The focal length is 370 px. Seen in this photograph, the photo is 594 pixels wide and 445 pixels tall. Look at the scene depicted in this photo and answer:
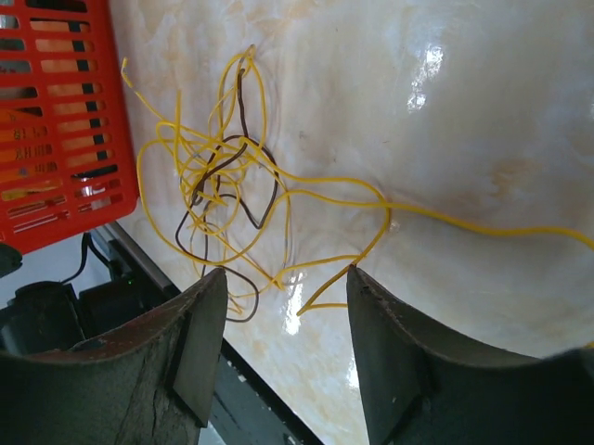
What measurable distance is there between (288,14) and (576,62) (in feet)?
0.384

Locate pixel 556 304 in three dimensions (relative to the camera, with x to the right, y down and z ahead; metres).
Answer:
(0.083, 0.025, 0.115)

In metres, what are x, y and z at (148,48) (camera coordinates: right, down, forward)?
(-0.113, -0.135, 0.274)

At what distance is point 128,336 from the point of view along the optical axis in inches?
3.09

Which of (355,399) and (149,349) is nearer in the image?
(149,349)

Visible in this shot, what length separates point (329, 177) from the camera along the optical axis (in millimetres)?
173

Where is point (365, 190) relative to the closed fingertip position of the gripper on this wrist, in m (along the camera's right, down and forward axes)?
(0.034, -0.036, 0.010)

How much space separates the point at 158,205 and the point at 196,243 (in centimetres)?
7.1

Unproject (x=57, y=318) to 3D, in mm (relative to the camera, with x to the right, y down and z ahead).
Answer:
(-234, 91, 351)

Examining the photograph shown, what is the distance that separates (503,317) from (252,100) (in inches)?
6.23

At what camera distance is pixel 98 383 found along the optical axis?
0.048 meters

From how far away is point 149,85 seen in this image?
0.289 metres

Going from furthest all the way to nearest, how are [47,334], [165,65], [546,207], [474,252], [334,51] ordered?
[47,334] > [165,65] > [334,51] > [474,252] > [546,207]

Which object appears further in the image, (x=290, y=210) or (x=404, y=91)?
(x=290, y=210)

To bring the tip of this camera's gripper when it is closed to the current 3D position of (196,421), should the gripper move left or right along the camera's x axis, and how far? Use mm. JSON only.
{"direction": "left", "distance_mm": 23}

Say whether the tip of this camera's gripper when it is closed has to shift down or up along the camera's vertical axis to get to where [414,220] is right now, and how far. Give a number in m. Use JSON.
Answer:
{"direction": "up", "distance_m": 0.022}

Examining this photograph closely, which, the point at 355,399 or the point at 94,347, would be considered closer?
the point at 94,347

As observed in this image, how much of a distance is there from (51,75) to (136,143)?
0.270ft

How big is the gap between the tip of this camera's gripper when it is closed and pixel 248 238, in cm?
9.8

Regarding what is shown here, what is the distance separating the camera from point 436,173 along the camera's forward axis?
0.437ft

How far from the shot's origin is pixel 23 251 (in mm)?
299

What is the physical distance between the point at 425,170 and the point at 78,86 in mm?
297

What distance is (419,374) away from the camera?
0.066m

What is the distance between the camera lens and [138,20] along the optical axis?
273mm

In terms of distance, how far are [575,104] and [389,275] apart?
0.301 feet

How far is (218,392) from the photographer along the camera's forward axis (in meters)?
0.350

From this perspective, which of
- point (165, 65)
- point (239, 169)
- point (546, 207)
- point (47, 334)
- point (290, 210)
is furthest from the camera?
point (47, 334)
